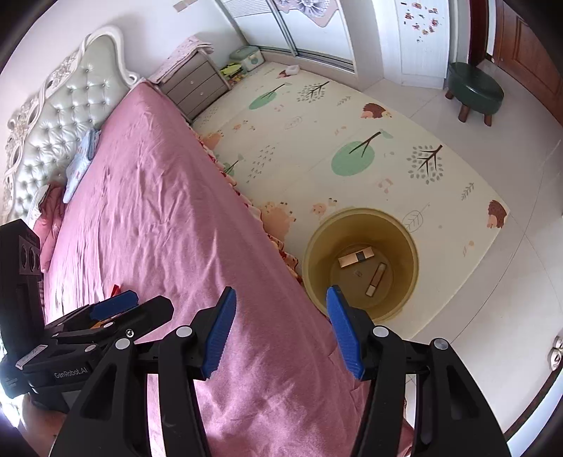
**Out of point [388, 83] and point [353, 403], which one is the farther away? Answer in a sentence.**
The farther one is point [388, 83].

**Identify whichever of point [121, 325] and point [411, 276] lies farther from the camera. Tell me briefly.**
Probably point [411, 276].

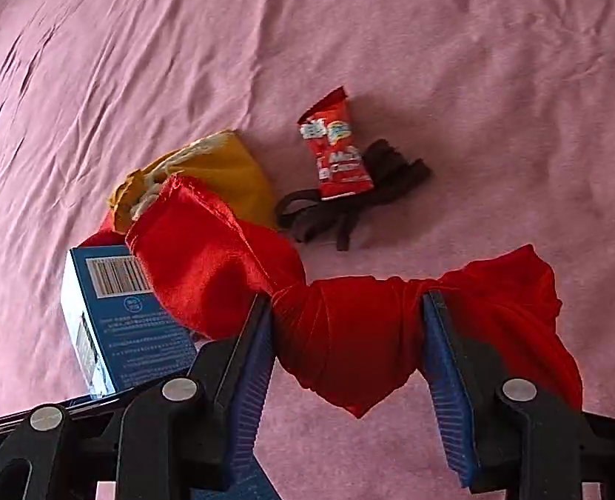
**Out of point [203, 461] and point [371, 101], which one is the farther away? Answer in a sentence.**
The farther one is point [371, 101].

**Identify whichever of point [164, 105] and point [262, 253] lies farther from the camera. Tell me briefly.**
Probably point [164, 105].

